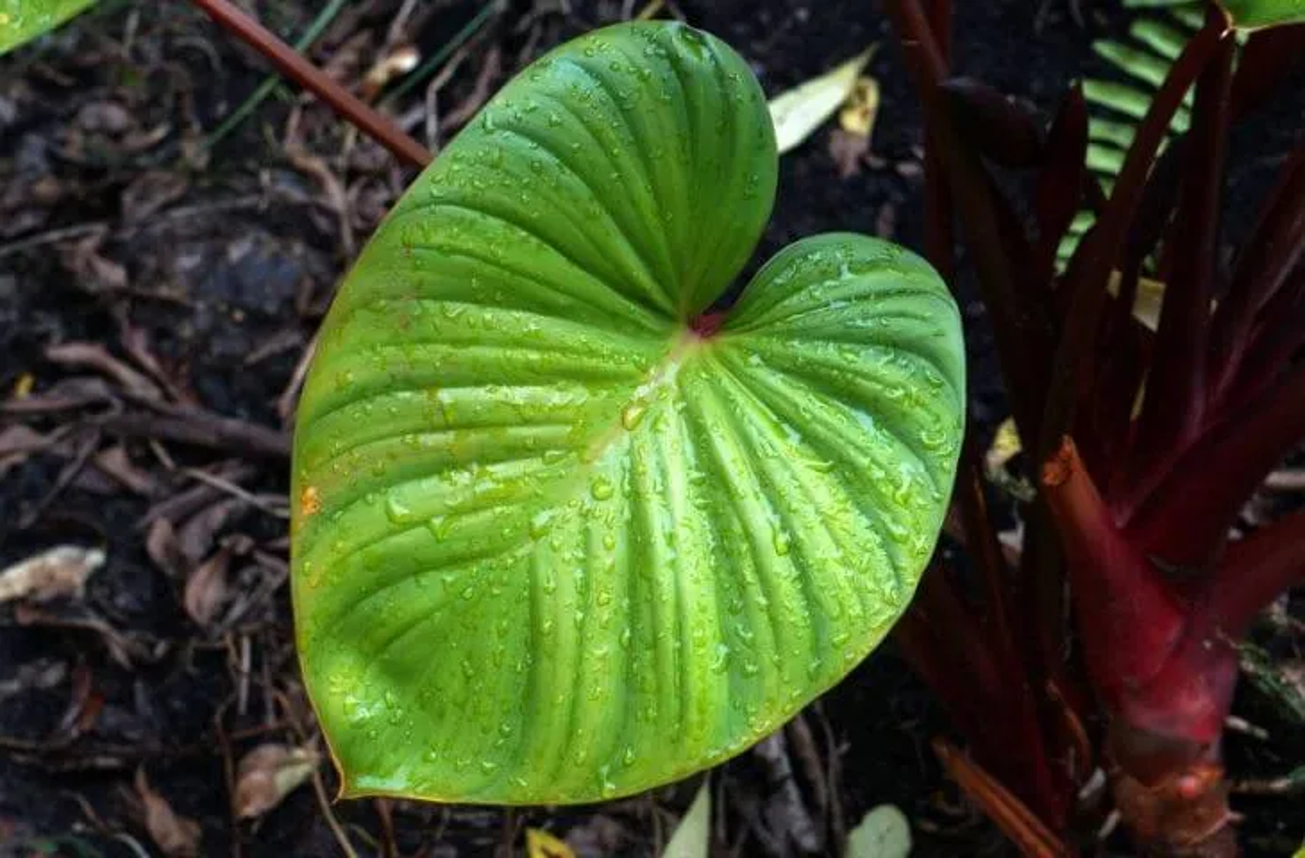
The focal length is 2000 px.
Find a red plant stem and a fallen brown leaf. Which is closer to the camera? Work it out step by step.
Red plant stem: pixel (1112, 240), depth ≈ 57.5 cm
Fallen brown leaf: pixel (102, 365), depth ≈ 94.6 cm
Comparison: 57.5 < 94.6
Closer to the camera: red plant stem
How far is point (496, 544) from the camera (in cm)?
51.7
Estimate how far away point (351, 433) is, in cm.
52.0
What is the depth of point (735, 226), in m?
0.560
